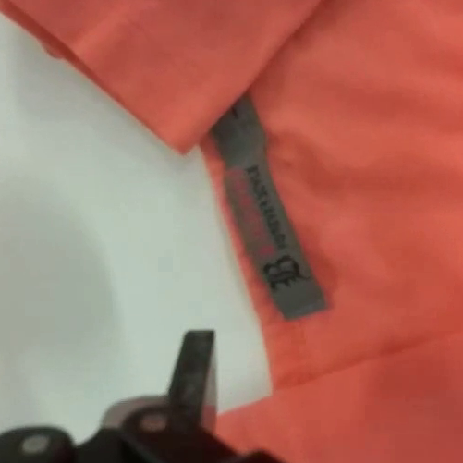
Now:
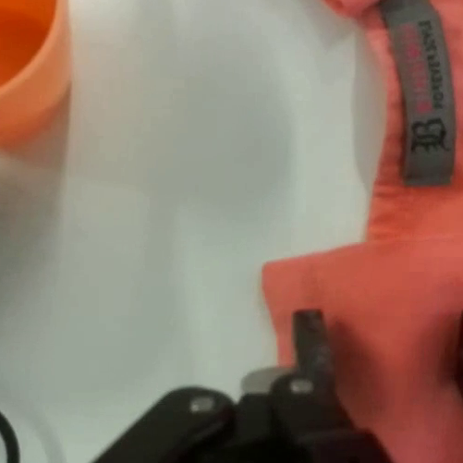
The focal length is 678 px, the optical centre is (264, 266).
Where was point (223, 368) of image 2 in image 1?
out of view
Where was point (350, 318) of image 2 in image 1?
hidden
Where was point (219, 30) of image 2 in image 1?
[14, 183]
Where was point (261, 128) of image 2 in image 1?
[78, 270]
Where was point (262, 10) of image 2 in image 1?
[49, 156]
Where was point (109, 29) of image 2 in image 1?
out of view
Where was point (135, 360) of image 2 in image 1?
out of view
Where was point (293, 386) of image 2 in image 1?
on the gripper
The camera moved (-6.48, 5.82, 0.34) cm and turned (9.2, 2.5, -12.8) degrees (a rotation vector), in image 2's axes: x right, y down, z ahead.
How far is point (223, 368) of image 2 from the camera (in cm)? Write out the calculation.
Same point in image 1: out of view, so can't triangulate
Depth ≈ 18.9 cm
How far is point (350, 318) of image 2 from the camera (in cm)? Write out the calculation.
Same point in image 1: hidden, so can't triangulate
Depth ≈ 17.4 cm
